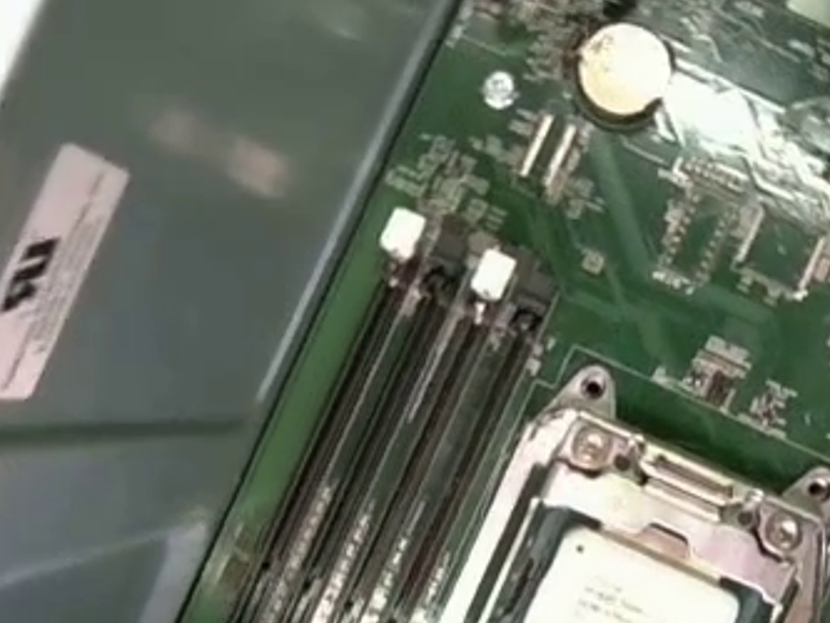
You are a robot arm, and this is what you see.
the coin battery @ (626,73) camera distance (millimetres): 215
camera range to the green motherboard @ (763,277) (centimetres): 22.2
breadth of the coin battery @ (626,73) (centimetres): 2.1
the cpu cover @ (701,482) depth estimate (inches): 8.5
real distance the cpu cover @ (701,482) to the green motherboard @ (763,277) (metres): 0.048
